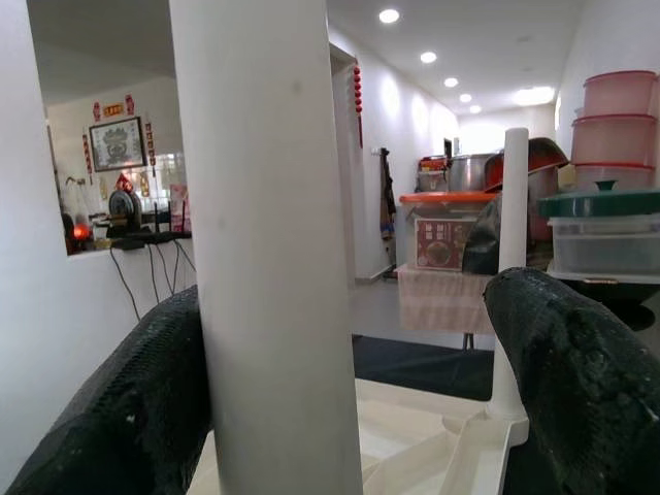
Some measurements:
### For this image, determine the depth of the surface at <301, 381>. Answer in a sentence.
The surface at <301, 381> has a depth from the camera of 73 millimeters.

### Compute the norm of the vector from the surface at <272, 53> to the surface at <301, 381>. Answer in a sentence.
The surface at <272, 53> and the surface at <301, 381> are 56 millimeters apart.

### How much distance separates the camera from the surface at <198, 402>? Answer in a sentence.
Relative to the camera, the surface at <198, 402> sits at a depth of 73 millimeters.

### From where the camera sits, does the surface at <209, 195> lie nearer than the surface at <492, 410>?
Yes.

